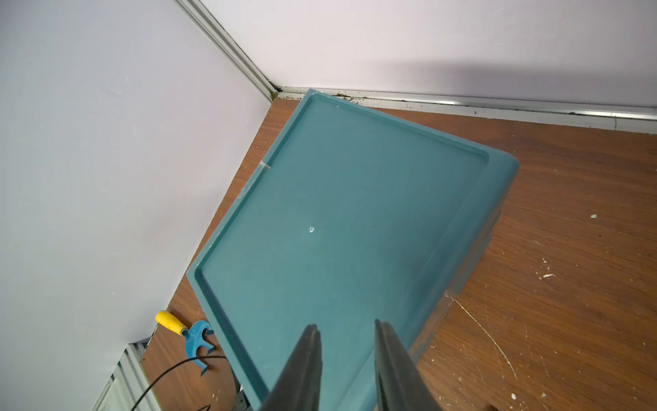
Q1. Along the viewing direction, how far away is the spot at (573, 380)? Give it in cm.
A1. 23.7 cm.

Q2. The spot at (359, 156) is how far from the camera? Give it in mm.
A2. Around 184 mm.

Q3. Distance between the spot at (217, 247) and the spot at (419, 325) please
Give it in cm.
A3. roughly 18.7 cm

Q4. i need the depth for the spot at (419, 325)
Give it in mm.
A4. 125 mm or so.

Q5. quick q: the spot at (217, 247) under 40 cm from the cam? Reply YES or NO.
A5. YES

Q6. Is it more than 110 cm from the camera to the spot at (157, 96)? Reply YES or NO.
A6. NO

